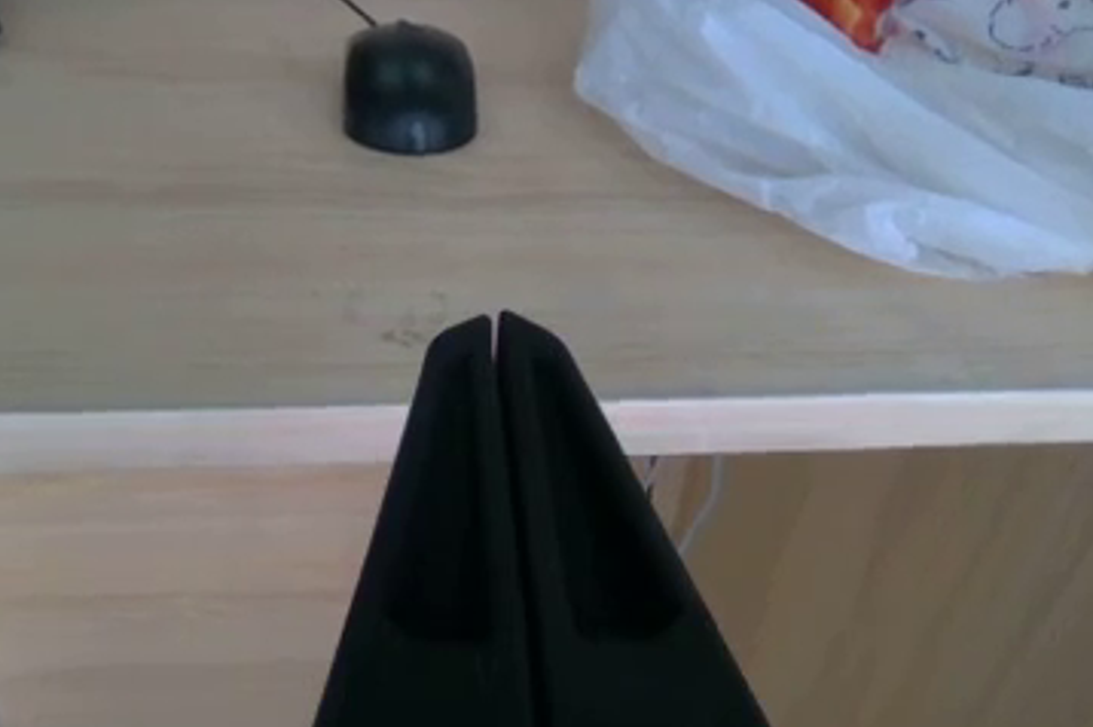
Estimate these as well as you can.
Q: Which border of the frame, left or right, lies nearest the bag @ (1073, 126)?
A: Right
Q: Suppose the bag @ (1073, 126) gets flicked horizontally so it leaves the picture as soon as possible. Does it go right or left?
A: Right
